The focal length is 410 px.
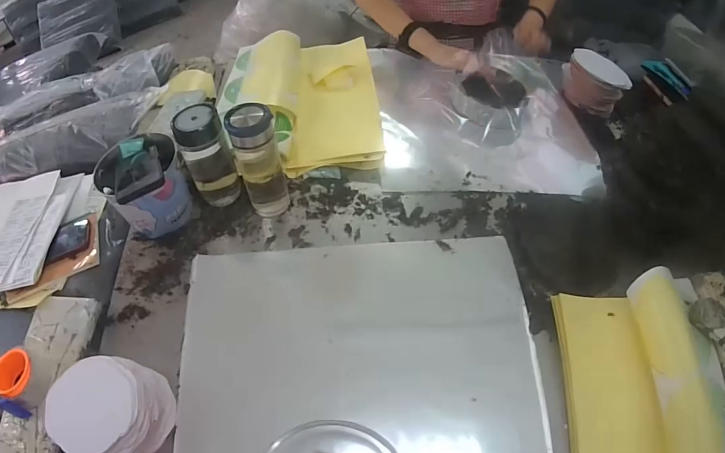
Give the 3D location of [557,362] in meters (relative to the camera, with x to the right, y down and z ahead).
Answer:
(0.295, 0.181, 0.534)

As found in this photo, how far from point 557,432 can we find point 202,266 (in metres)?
0.59

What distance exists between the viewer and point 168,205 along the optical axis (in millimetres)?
624

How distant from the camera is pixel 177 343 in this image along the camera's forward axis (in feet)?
1.76

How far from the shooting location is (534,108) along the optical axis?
837 millimetres

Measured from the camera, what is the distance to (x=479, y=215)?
704 mm

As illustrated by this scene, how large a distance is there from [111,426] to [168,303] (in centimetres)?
23.1

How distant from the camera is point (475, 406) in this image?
19.10 inches

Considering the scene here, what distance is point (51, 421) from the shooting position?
14.34 inches

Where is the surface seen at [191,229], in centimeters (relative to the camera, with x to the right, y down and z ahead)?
(-29.4, 0.0, 67.2)

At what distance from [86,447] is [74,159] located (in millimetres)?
649

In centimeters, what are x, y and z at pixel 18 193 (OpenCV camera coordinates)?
(-77.2, -11.7, 70.6)

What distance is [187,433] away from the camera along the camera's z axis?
45.0 cm

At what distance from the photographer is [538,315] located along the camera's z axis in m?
0.58

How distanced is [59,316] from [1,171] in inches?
21.43

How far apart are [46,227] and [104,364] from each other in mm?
398

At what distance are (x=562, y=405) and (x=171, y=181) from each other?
676mm

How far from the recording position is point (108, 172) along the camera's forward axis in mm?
612
